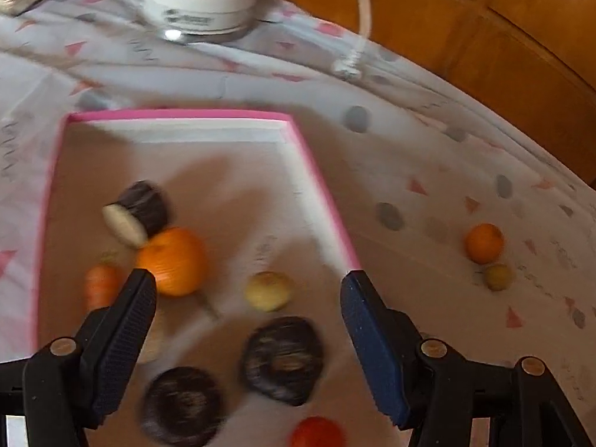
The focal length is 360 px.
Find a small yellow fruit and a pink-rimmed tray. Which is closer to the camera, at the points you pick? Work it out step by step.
Small yellow fruit: pixel (268, 291), depth ≈ 20.3 cm
Pink-rimmed tray: pixel (238, 176), depth ≈ 28.4 cm
Comparison: 20.3 < 28.4
Answer: small yellow fruit
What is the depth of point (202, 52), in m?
0.394
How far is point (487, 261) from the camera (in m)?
0.277
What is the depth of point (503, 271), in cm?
26.5
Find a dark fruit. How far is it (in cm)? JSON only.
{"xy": [183, 406], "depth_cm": 14.7}
